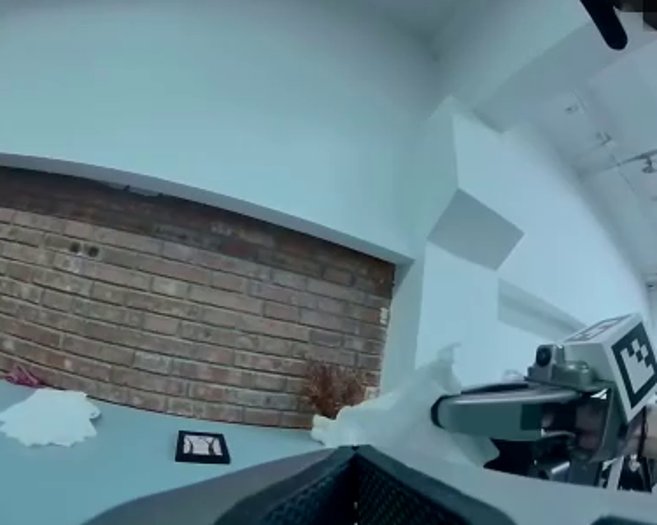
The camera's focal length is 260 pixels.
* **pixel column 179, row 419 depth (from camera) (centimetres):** 64.0
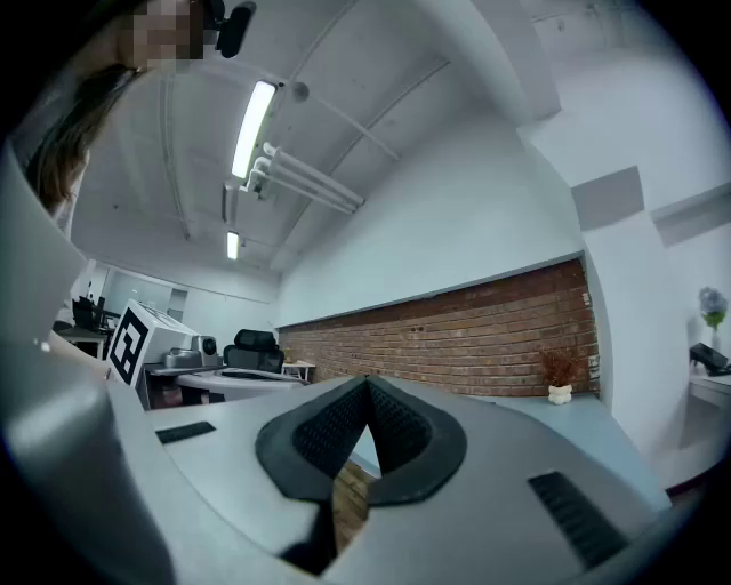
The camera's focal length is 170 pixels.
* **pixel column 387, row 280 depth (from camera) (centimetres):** 145.2
